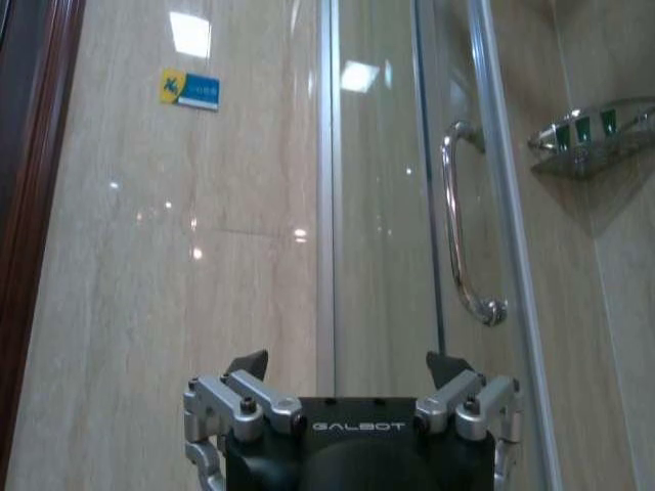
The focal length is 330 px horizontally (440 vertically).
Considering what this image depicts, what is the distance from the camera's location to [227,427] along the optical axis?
0.135 meters

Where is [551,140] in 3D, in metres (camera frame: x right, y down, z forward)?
(0.670, -0.250, 1.017)

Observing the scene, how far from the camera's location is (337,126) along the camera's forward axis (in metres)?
0.785

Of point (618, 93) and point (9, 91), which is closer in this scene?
point (9, 91)

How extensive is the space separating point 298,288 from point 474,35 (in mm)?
482

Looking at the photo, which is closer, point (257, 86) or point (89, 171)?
point (89, 171)

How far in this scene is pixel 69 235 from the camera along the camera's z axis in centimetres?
60.9

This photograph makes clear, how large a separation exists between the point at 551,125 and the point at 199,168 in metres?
1.022

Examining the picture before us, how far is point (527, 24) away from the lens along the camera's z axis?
1164mm

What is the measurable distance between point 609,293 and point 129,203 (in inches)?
50.76

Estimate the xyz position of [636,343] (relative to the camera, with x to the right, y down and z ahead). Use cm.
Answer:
(84.2, 19.7, 92.1)

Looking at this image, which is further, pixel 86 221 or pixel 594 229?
pixel 594 229

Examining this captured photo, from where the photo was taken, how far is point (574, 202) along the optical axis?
3.451ft

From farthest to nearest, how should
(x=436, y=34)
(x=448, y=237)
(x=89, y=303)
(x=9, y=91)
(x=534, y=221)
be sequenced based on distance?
(x=534, y=221) > (x=9, y=91) > (x=89, y=303) > (x=436, y=34) > (x=448, y=237)

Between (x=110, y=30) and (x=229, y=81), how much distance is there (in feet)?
0.844

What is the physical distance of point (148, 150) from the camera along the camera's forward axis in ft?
2.243

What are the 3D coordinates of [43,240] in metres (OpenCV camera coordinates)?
(-0.518, -0.011, 0.587)

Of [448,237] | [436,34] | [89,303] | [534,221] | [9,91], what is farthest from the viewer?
[534,221]

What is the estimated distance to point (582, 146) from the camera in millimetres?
985

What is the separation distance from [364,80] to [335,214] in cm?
27.0

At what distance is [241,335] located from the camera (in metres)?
0.661

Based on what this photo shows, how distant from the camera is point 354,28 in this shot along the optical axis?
849 millimetres

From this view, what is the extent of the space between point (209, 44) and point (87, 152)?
31.7 centimetres
